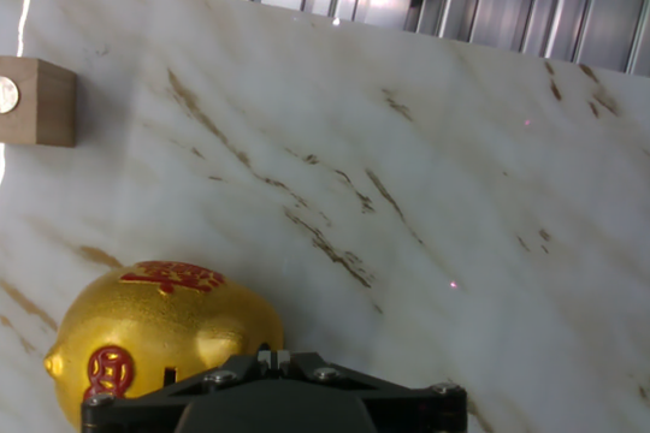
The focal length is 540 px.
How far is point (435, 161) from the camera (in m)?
0.416
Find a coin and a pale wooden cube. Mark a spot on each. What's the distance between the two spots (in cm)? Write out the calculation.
Coin: pixel (0, 90), depth ≈ 37.2 cm
Pale wooden cube: pixel (37, 124), depth ≈ 37.6 cm
Gap across the image ≈ 3.3 cm
Depth gap = 37.6 - 37.2 = 0.4 cm
Distance = sqrt(gap across the image^2 + depth gap^2) = sqrt(3.3^2 + 0.4^2) = 3.3 cm
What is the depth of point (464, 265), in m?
0.420
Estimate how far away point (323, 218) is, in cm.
42.5
